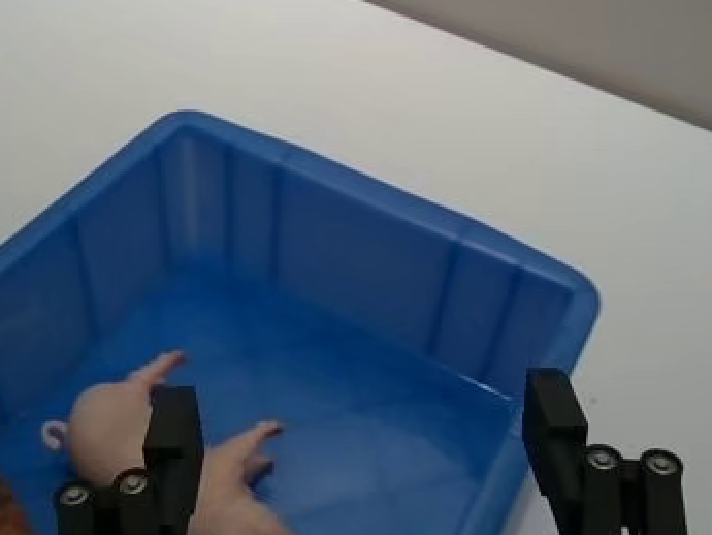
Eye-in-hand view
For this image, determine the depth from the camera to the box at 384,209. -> 291 millimeters
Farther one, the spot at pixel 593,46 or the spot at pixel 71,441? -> the spot at pixel 593,46
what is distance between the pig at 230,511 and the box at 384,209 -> 113 millimeters
